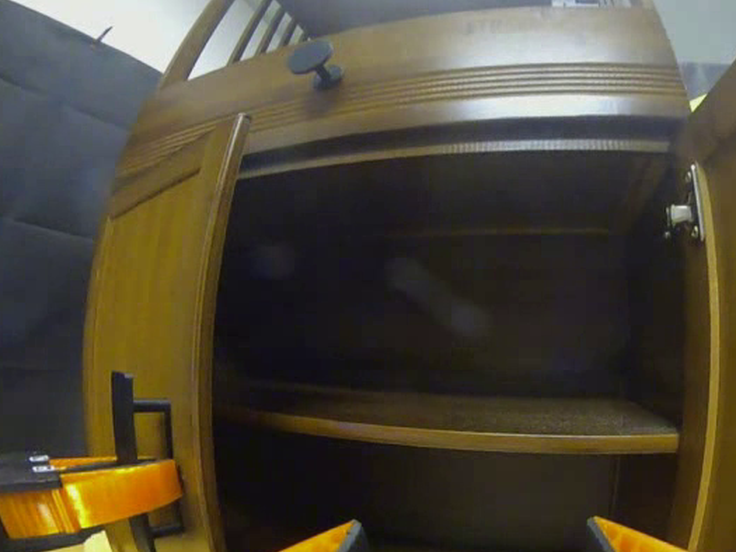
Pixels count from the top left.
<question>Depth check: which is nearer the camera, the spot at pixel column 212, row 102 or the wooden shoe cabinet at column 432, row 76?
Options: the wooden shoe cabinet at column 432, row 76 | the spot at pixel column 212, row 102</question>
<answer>the wooden shoe cabinet at column 432, row 76</answer>
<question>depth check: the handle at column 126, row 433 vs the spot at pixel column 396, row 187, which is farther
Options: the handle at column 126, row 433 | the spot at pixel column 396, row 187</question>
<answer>the spot at pixel column 396, row 187</answer>
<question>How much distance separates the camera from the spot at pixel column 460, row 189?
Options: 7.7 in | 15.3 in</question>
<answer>15.3 in</answer>
